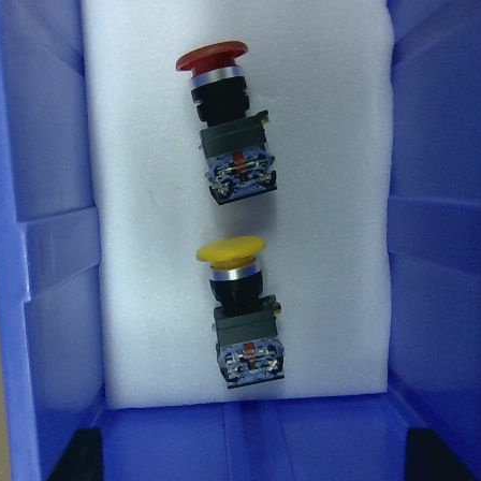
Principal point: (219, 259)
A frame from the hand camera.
Work out the vector from the gripper's fingertips to the red round-topped button, giving x, y, z in centimeters along the camera axes x right, y down, z forward.
(-1.5, -15.9, 8.8)

